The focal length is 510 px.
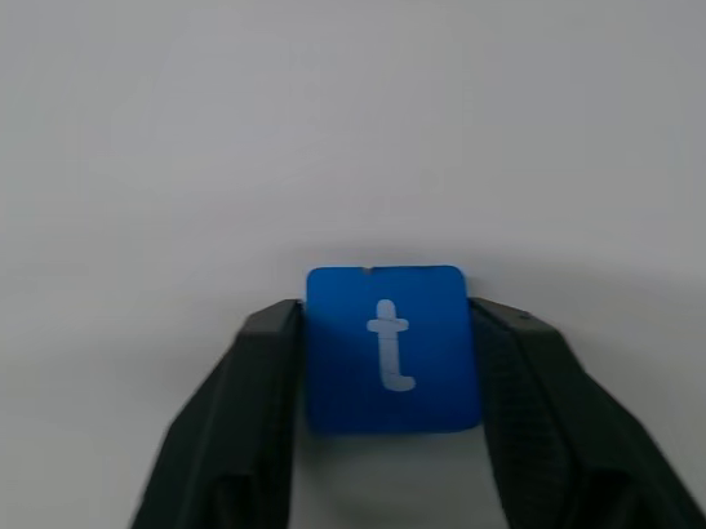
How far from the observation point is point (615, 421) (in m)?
0.064

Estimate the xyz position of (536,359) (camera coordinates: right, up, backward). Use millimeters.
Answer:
(25, -13, -71)

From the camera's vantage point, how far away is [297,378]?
0.277 ft

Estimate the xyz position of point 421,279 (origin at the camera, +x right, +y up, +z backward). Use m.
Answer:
(0.013, -0.003, -0.099)

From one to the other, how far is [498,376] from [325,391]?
0.097ft

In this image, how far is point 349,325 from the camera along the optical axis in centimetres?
9.4

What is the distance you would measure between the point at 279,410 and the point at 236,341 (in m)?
0.013

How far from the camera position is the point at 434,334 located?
94 millimetres

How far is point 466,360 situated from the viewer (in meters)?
0.093

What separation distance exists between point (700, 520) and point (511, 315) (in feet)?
0.121

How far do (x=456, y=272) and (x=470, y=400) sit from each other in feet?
0.080

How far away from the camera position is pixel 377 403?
0.295 ft

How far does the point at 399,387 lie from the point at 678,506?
0.142 feet

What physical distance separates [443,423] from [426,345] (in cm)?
1.4

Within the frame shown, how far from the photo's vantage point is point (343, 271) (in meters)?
0.099

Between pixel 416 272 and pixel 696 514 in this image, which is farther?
pixel 416 272

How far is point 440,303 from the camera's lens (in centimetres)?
9.7

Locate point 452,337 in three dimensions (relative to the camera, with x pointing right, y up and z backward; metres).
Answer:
(0.018, -0.013, -0.094)

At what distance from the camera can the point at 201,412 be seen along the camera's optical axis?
0.213 feet
